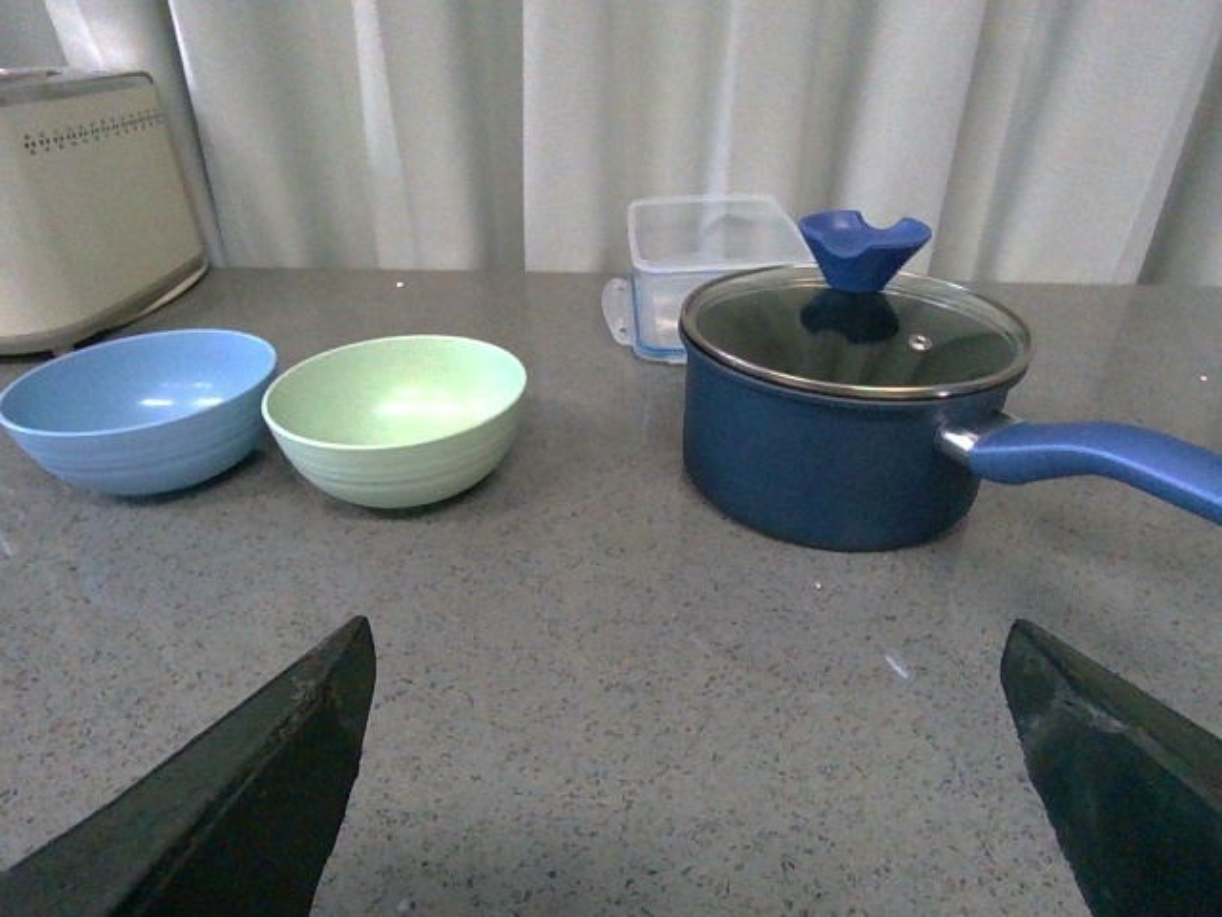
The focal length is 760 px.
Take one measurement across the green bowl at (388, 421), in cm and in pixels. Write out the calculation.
True size ≈ 12.4 cm
Edge pixels: (266, 422), (520, 422)
Apparent size = 520 − 266 = 254 px
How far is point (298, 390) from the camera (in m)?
0.407
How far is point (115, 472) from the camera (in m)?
0.367
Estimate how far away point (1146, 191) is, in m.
0.678
